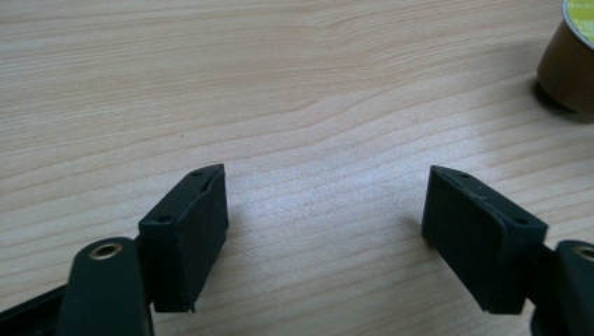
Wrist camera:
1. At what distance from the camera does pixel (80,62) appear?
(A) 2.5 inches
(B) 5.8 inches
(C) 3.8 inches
B
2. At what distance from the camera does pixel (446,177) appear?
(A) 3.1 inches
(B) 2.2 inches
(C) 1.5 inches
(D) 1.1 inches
A
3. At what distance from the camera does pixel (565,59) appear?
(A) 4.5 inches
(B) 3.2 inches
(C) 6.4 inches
A
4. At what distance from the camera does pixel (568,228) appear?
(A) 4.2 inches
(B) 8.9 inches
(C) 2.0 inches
A
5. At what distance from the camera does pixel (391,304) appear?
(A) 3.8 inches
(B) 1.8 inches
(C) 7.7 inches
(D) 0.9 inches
A
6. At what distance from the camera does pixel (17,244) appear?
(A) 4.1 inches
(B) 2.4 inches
A
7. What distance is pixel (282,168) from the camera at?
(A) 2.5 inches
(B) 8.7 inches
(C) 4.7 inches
C
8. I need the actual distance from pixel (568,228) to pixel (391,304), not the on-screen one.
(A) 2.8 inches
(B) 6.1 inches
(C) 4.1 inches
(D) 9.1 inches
A
